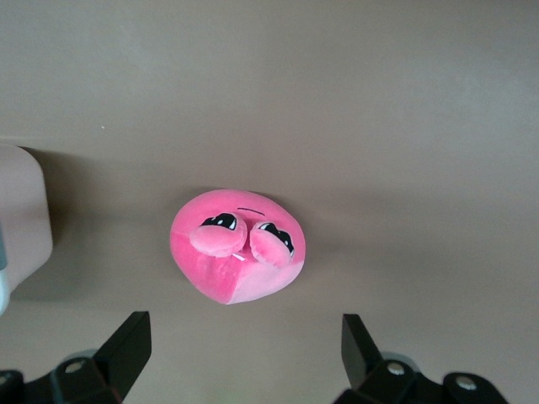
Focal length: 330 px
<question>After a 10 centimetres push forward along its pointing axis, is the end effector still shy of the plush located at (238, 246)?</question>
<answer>Yes.</answer>
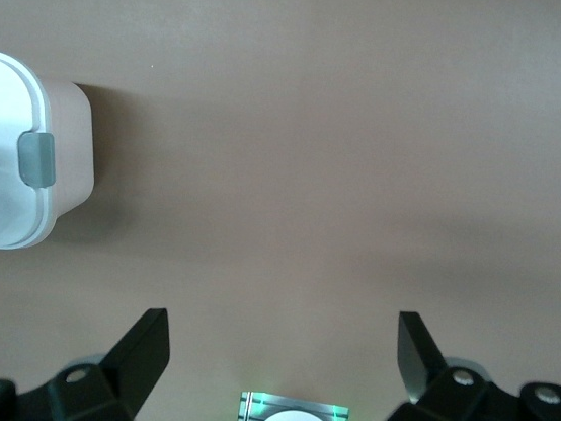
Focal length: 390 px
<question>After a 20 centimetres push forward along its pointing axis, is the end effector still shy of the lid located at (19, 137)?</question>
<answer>Yes.</answer>
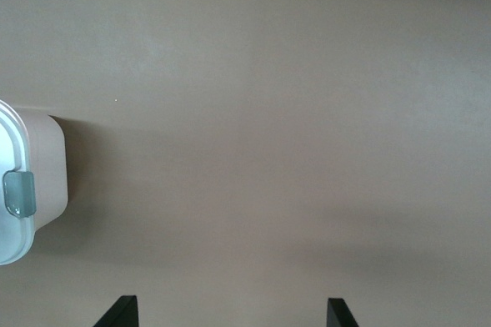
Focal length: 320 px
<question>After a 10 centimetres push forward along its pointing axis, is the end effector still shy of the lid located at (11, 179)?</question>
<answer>Yes.</answer>
